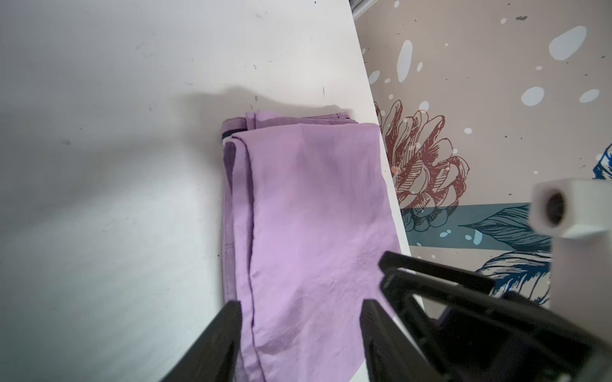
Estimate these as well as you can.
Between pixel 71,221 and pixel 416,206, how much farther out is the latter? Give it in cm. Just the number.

34.3

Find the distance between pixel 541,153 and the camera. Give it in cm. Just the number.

32.2

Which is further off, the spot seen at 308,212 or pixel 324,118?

pixel 324,118

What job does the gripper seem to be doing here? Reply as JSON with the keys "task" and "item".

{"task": "handling or folding cloth", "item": "folded light purple fabric"}

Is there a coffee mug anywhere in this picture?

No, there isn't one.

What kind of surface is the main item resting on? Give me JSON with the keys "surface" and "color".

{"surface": "smooth, flat tabletop-like surface", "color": "white"}

